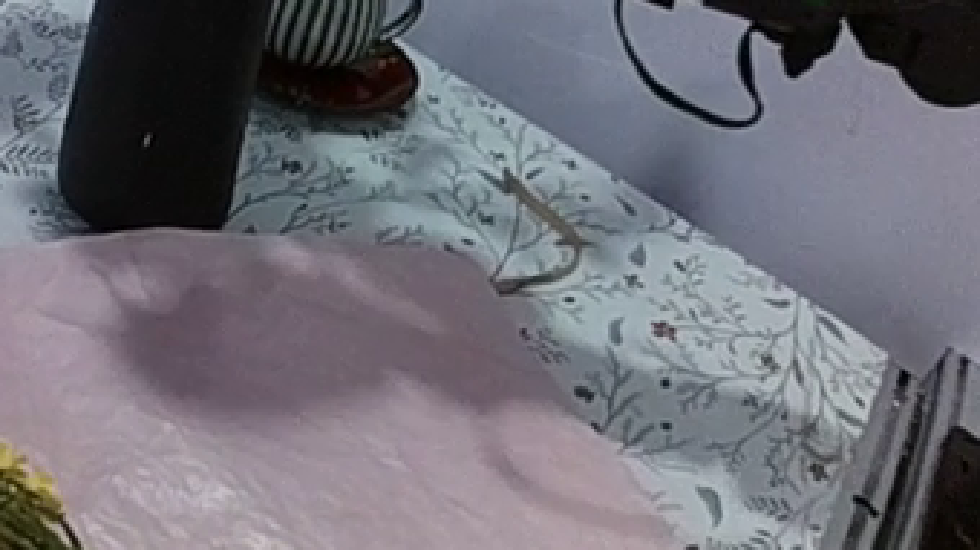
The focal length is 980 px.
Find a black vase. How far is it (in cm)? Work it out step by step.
Location: (162, 90)
Opposite edges: (94, 13), (260, 48)
Size in pixels = √((260 − 94)² + (48 − 13)²) = 170 px
True size ≈ 8.2 cm
Distance = focal length × true size / size in pixels = 980 × 8.2 / 170 = 47.3 cm
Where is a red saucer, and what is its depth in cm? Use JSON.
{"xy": [373, 87], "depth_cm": 69.3}
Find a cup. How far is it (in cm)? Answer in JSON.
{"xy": [330, 18], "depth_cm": 66.0}
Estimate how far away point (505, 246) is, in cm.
60.3
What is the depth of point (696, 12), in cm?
73.0
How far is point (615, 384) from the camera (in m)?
0.52
